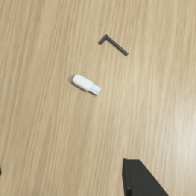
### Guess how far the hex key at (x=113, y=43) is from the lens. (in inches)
13.7 inches

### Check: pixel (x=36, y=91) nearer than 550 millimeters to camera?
yes

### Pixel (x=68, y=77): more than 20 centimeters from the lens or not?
yes

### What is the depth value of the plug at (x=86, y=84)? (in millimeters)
328 millimeters

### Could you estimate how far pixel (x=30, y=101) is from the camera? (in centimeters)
33.2 centimeters

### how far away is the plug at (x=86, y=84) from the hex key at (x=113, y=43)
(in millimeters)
81 millimeters

